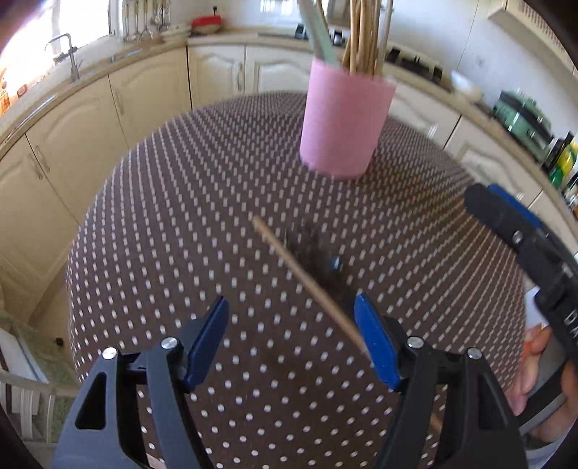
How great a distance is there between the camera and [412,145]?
0.295 metres

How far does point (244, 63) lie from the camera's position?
26.53 inches

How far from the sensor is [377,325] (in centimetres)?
8.7

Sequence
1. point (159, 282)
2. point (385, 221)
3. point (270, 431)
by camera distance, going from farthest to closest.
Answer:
point (385, 221) → point (159, 282) → point (270, 431)

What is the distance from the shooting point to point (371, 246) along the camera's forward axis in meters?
0.174

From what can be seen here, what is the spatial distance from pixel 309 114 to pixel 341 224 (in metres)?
0.106

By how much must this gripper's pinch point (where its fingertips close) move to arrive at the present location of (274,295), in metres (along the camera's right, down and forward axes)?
(-0.011, 0.001, 0.012)

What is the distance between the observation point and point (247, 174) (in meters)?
0.203

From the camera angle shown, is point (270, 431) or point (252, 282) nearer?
point (270, 431)

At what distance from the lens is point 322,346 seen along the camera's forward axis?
0.127m

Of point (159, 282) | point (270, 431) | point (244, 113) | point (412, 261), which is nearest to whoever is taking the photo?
point (270, 431)

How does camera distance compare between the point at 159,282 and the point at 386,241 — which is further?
the point at 386,241

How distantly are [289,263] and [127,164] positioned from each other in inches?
8.91

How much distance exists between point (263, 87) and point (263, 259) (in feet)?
2.814

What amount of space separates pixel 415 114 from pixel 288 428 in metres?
0.754

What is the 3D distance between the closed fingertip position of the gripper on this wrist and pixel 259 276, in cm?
3.0

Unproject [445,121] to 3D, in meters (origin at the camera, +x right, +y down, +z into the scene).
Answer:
(0.460, -0.356, 0.470)

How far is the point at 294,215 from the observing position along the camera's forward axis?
0.597 feet

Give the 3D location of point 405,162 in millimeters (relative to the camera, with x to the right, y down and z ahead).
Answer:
(153, -105, 256)

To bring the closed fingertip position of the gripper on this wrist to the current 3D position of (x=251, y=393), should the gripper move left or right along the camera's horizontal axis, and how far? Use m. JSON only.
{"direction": "left", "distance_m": 0.023}

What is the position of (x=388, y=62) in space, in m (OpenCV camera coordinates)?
(0.299, -0.549, 0.468)

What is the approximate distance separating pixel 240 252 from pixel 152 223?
8.4 centimetres

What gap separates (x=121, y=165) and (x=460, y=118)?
0.786 meters

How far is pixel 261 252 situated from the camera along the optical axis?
15.9 cm

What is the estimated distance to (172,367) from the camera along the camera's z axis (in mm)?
61

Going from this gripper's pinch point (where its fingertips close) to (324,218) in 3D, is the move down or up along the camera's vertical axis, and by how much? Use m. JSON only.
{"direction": "up", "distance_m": 0.054}

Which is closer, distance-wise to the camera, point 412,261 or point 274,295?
point 274,295
